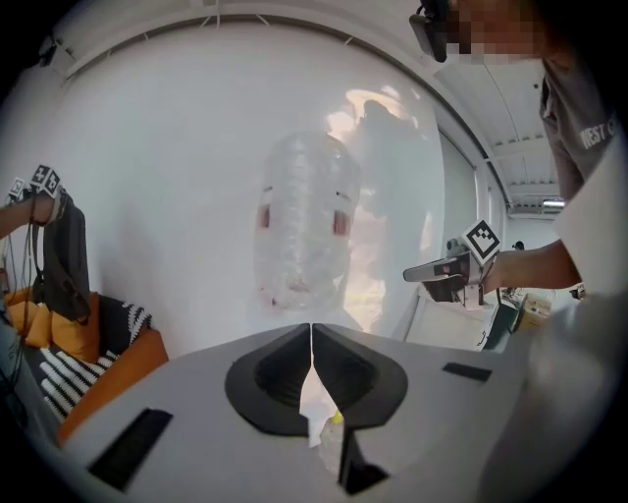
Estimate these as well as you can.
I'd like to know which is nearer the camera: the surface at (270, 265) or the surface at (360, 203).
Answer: surface at (270, 265)
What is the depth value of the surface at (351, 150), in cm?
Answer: 66
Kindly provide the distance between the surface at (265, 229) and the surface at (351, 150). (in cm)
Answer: 64
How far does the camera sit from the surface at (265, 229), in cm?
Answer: 33
